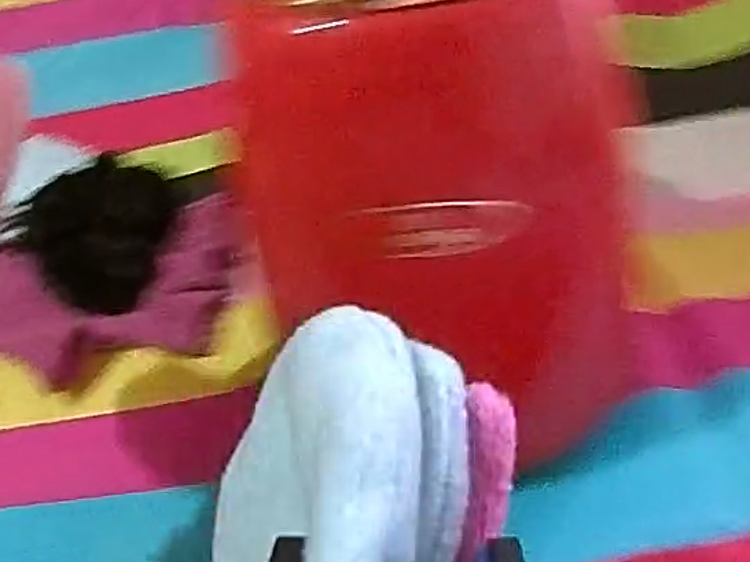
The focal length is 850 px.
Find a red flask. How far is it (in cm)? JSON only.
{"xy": [429, 81], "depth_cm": 19.2}
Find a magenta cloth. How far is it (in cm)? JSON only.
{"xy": [25, 323], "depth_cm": 36.1}
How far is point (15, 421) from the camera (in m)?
0.338
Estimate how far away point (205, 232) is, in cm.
38.4
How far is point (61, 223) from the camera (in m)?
0.379
